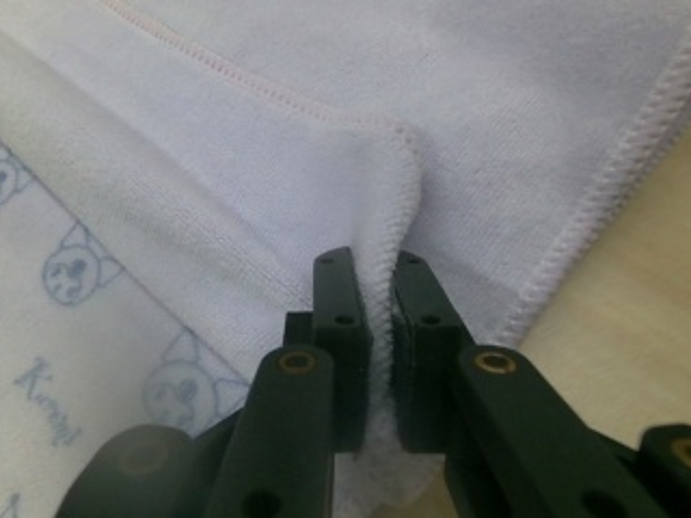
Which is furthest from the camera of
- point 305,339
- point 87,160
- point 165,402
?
point 87,160

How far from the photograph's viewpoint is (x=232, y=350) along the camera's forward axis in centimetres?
10.5

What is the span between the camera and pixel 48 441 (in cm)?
10.6

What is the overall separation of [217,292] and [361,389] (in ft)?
0.178

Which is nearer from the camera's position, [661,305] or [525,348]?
[525,348]

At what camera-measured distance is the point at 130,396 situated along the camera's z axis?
10.9 cm

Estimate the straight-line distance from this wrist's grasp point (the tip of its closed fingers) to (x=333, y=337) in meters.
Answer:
0.038

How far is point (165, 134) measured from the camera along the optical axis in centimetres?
16.1

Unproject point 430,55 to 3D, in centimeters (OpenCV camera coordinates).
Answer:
(2.5, -6.0, 13.8)

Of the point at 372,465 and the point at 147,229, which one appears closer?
the point at 372,465

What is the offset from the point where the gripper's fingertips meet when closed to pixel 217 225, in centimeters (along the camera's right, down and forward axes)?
(-3.9, -1.6, 1.4)

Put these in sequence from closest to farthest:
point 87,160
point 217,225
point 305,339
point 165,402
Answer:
point 305,339 → point 165,402 → point 217,225 → point 87,160

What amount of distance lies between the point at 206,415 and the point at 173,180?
0.254 feet

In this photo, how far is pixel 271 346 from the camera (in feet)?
0.331

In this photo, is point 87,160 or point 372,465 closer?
point 372,465

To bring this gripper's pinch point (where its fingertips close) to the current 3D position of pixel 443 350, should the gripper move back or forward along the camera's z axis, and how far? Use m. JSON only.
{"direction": "back", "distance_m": 0.037}

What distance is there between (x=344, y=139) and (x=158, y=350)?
0.075m

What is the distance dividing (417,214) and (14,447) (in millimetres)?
112

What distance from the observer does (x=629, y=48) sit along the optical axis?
0.102 m

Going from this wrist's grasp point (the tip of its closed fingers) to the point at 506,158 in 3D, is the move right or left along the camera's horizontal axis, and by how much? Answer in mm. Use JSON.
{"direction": "right", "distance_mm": 34}

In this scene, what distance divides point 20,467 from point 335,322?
8.5cm

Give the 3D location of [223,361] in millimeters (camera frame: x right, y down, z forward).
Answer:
(-28, 23, 107)

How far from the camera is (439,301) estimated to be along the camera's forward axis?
83mm

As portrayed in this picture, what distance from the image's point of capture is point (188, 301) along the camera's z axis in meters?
0.119

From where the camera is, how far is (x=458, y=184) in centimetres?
11.6

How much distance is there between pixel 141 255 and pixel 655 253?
0.138m

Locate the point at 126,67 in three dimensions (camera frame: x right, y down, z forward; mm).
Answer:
(-83, -73, 174)
